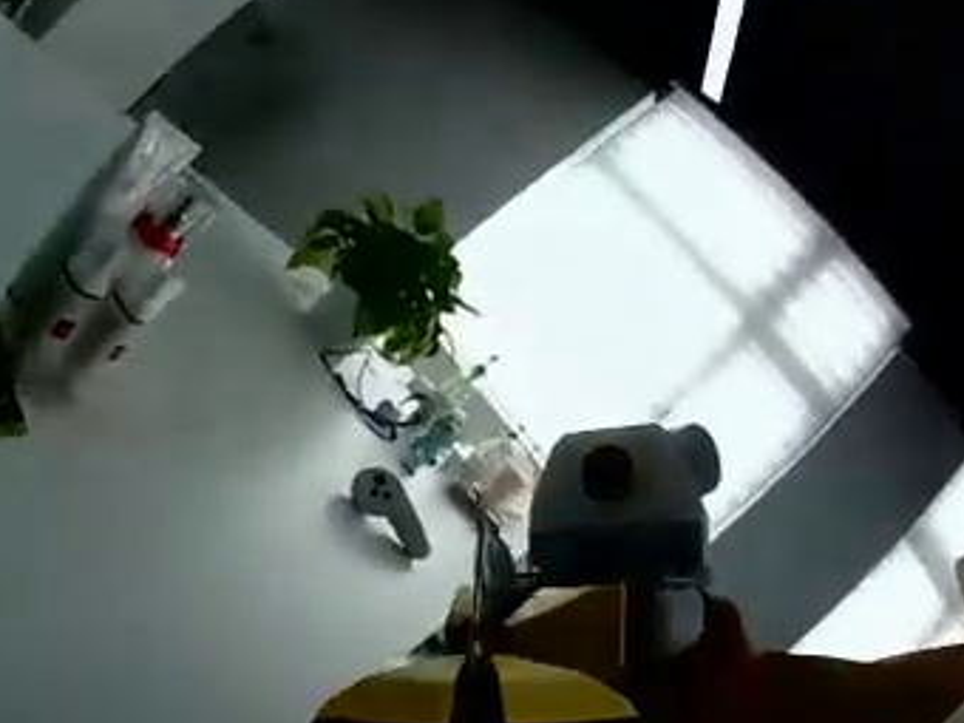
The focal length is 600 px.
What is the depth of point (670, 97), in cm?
269.0
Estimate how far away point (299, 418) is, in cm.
76.0
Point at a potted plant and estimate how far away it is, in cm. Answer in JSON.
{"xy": [401, 273], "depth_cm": 119.8}
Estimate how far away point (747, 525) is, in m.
2.359
